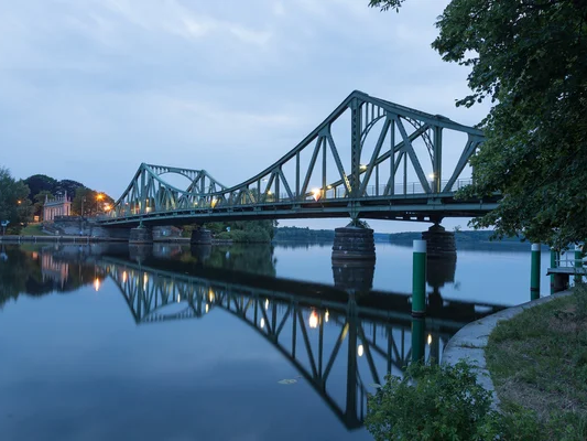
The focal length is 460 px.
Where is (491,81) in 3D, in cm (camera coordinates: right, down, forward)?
(292, -205, 669)

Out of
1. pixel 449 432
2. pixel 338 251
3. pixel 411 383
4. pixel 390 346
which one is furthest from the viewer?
pixel 338 251

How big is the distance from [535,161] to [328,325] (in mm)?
8261

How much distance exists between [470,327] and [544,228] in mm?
3112

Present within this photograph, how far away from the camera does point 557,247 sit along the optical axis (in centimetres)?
842

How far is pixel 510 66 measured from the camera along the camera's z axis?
6.37m

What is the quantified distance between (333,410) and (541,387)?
3116mm

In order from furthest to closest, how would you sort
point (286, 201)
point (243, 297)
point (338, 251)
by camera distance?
point (286, 201) → point (338, 251) → point (243, 297)

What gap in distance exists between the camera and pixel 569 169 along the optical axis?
250 inches

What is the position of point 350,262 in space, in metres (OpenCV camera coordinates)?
(5.11, 3.78, 40.63)

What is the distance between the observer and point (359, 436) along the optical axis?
21.4ft

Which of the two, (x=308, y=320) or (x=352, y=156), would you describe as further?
(x=352, y=156)

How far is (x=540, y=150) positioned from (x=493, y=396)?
3.98 m

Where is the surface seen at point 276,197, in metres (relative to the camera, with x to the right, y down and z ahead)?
(-2.07, -2.84, 57.34)

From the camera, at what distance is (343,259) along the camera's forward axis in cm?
4083

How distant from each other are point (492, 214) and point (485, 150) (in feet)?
11.2

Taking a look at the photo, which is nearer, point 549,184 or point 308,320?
point 549,184

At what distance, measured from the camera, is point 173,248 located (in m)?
77.5

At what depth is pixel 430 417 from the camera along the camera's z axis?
4.05m

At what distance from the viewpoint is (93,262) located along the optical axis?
4098 cm

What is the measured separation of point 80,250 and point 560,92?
212ft

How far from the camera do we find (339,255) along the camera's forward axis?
135ft

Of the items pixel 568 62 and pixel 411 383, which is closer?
pixel 568 62
